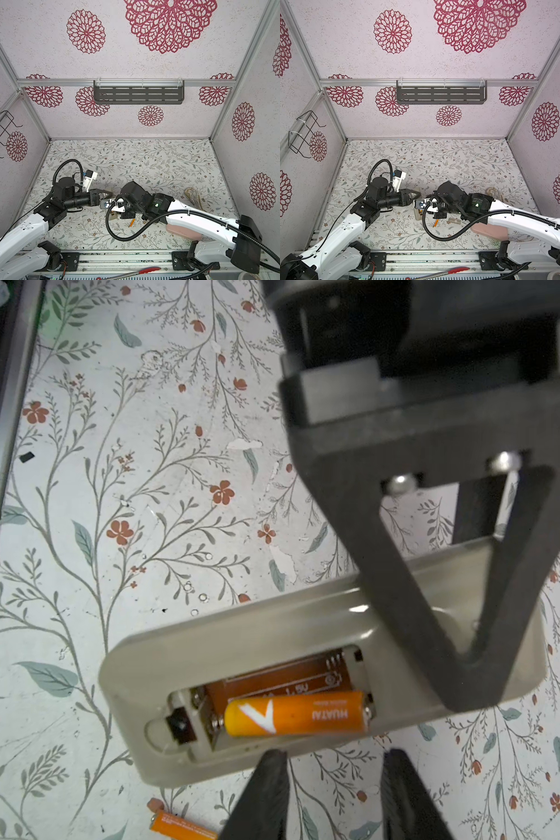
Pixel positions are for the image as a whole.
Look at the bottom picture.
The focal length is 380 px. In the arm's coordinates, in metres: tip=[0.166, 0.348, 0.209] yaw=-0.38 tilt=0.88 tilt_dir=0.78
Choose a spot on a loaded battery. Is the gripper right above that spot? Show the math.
Loaded battery: pixel (296, 712)
Going straight down, the gripper lands at: (302, 758)
Gap right in the image ≈ -0.006 m
Gap up in the image ≈ 0.013 m
Image right, in the arm's axes = (cos(yaw), sin(yaw)) = (cos(-0.38), sin(-0.38)) = (0.929, -0.371)
Image up, in the arm's axes = (-sin(yaw), cos(yaw)) = (0.371, 0.929)
Move = gap right × image right + gap up × image up = -0.006 × (0.929, -0.371) + 0.013 × (0.371, 0.929) = (-0.001, 0.014) m
Goal = tip + move = (0.166, 0.348) + (-0.001, 0.014) = (0.165, 0.362) m
Distance to move = √((-0.001)² + 0.014²) = 0.014 m
Lined up (within 0.02 m)? 0.014 < 0.02, so yes
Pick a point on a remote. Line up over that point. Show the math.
Remote: pixel (268, 632)
Going straight down, the gripper lands at: (302, 758)
Gap right in the image ≈ -0.016 m
Gap up in the image ≈ 0.032 m
Image right, in the arm's axes = (cos(yaw), sin(yaw)) = (cos(-0.38), sin(-0.38)) = (0.929, -0.371)
Image up, in the arm's axes = (-sin(yaw), cos(yaw)) = (0.371, 0.929)
Move = gap right × image right + gap up × image up = -0.016 × (0.929, -0.371) + 0.032 × (0.371, 0.929) = (-0.003, 0.036) m
Goal = tip + move = (0.166, 0.348) + (-0.003, 0.036) = (0.163, 0.384) m
Distance to move = √((-0.003)² + 0.036²) = 0.036 m
Already lined up (within 0.02 m)? 0.036 ≥ 0.02, so no
